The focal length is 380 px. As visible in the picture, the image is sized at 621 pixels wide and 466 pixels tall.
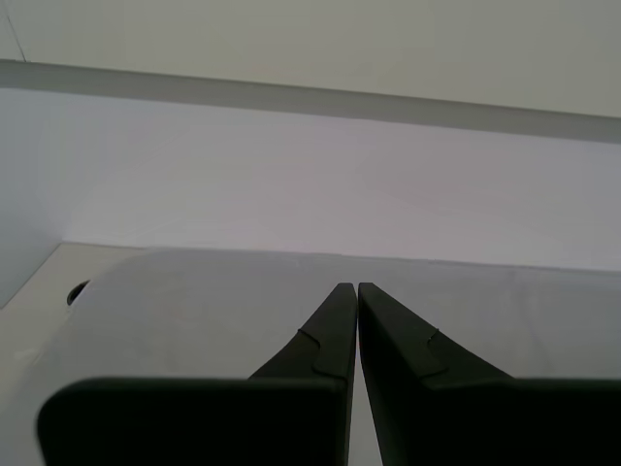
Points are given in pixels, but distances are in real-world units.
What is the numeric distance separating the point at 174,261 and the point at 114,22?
0.34 m

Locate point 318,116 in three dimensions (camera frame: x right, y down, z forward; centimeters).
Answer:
(0.1, -15.2, 48.6)

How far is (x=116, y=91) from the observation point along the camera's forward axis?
0.46 m

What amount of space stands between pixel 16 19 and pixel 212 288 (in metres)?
0.37

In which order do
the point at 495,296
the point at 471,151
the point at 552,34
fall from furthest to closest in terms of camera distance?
the point at 495,296 > the point at 471,151 > the point at 552,34

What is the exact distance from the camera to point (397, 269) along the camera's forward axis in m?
0.63

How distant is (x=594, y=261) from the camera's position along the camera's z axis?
0.65m

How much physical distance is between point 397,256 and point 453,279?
96 mm

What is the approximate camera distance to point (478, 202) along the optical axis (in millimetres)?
570

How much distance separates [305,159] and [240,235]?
16.9cm

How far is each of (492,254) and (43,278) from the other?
69.9 cm

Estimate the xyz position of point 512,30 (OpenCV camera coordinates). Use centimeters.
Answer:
(19.1, -20.2, 37.1)

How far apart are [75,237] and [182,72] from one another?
36.3 cm

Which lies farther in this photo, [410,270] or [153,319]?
[410,270]

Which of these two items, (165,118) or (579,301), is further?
(579,301)

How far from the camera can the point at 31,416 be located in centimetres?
40.1

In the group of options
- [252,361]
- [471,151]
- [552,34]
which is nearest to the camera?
[552,34]

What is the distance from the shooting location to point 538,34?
0.37 metres

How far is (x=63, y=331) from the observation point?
0.48 meters

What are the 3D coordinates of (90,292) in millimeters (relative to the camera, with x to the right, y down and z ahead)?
(-323, 80, 537)

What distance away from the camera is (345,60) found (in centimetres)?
39.1

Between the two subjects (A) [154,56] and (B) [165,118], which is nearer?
(A) [154,56]

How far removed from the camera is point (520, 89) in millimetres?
411
